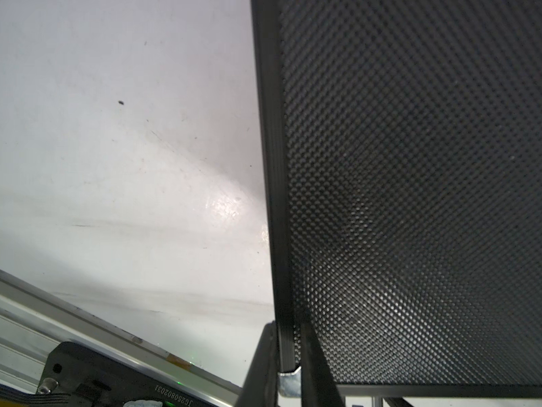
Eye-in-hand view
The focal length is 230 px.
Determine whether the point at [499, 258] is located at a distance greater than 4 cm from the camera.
yes

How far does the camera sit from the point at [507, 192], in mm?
Around 71 mm.

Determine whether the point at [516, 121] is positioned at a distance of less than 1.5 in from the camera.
no

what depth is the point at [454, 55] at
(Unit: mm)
Around 60 mm.

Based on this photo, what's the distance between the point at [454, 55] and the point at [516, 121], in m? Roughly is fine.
The distance is about 0.03 m.

